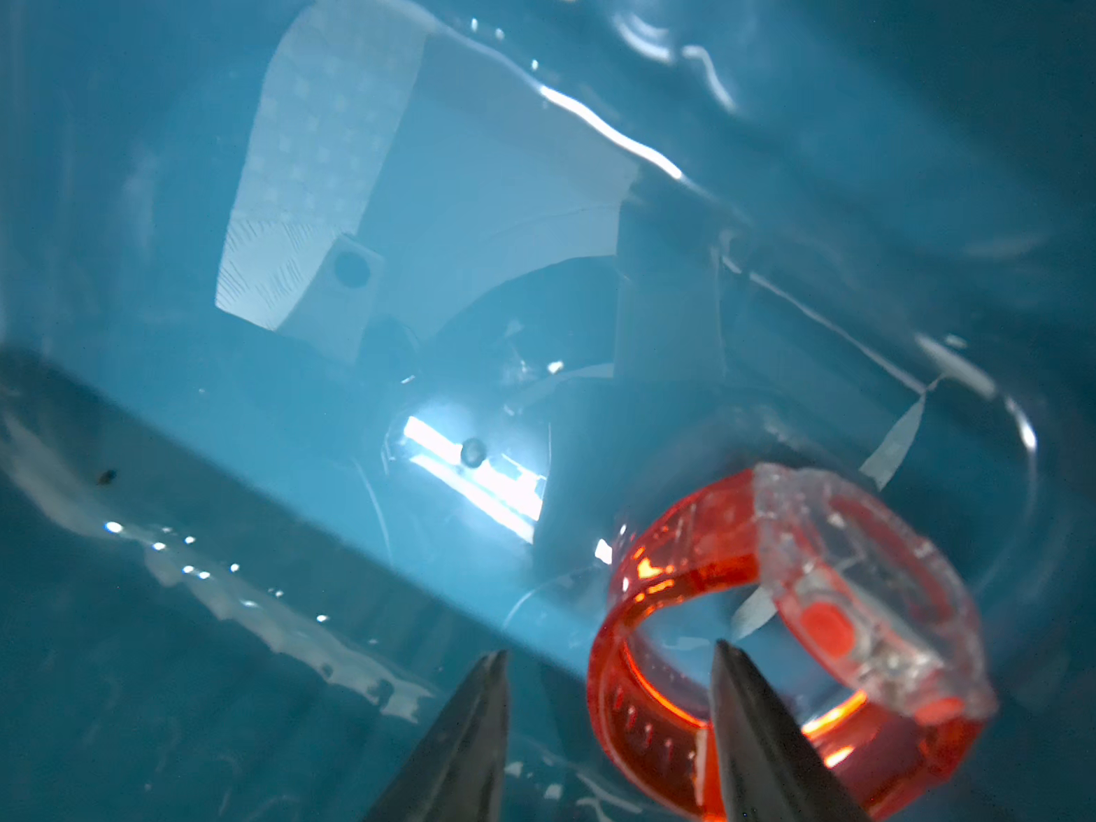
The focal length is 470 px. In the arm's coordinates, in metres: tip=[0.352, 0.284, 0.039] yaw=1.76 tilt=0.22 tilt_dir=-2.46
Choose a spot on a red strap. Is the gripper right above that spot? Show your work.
Red strap: at (639, 567)
Spot straight below the gripper: (608, 680)
Error right in the picture ≈ 0.005 m
Error up in the picture ≈ 0.026 m
Picture right, in the arm's axes = (cos(yaw), sin(yaw)) = (cos(1.76), sin(1.76)) = (-0.188, 0.982)
Picture up, in the arm's axes = (-sin(yaw), cos(yaw)) = (-0.982, -0.188)
Move = error right × picture right + error up × picture up = 0.005 × (-0.188, 0.982) + 0.026 × (-0.982, -0.188) = (-0.026, 0.000) m
Target = tip + move = (0.352, 0.284) + (-0.026, 0.000) = (0.326, 0.284) m
Distance to move = √((-0.026)² + 0.000²) = 0.026 m
Lined up (within 0.02 m)? 0.026 ≥ 0.02, so no
